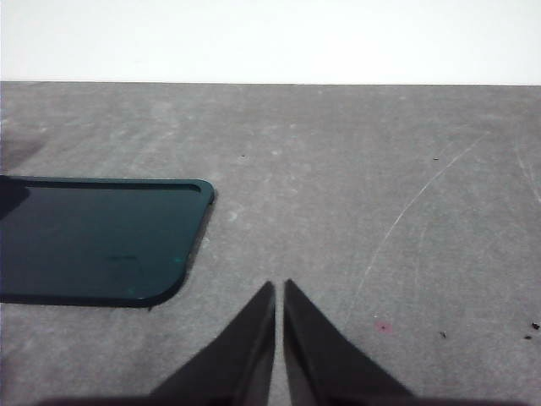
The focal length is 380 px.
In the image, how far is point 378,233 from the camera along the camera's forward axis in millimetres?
329

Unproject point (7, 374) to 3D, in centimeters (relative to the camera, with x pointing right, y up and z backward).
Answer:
(-16.0, -10.2, -22.4)

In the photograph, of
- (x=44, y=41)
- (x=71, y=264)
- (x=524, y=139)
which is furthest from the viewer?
(x=44, y=41)

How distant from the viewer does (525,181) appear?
396mm

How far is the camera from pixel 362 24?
625 mm

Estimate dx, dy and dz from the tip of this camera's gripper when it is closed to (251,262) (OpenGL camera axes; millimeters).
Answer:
(-21, -19, -179)

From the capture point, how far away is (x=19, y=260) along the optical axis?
11.94 inches

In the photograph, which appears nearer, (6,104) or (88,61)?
(6,104)

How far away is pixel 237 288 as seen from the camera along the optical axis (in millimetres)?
278

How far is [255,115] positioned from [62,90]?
368 millimetres

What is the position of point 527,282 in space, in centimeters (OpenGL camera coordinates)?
(18.2, -5.9, -27.9)

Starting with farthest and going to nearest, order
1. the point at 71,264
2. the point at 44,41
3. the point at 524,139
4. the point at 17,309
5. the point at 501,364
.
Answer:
the point at 44,41, the point at 524,139, the point at 71,264, the point at 17,309, the point at 501,364

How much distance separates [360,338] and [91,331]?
17.4cm

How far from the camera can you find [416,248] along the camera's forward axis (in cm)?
31.3

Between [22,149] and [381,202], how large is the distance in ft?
1.440

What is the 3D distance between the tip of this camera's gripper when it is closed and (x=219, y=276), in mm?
174

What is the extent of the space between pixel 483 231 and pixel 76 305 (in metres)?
0.327

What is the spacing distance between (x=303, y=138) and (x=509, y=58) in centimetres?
40.9

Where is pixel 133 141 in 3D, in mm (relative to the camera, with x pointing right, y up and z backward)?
(-184, 77, -491)

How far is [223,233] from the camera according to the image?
1.094 ft

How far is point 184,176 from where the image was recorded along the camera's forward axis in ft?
1.364

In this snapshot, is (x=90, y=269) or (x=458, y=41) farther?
(x=458, y=41)

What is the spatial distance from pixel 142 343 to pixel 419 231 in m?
0.236

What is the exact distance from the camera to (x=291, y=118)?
1.804ft

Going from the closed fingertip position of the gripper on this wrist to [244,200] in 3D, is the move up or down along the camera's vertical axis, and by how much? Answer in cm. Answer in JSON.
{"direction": "up", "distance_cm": 3.1}

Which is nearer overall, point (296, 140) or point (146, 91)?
point (296, 140)

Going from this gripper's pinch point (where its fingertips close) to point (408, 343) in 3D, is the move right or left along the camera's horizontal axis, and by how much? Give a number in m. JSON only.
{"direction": "right", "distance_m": 0.081}
